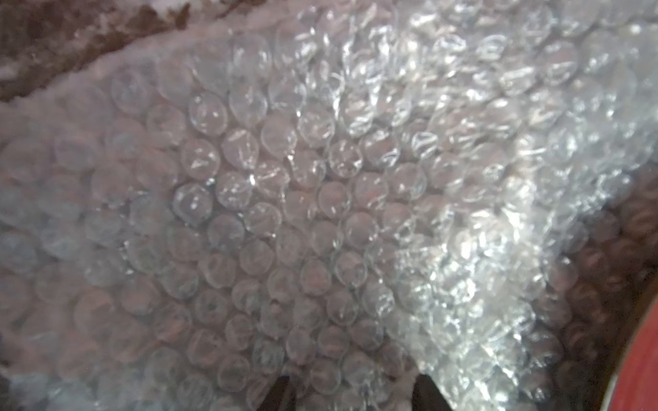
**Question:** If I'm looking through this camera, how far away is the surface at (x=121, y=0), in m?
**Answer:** around 0.098 metres

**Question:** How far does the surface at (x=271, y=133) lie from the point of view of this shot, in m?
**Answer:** around 0.097 metres

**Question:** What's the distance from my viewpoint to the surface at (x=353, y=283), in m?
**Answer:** around 0.097 metres

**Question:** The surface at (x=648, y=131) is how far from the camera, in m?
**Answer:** around 0.092 metres

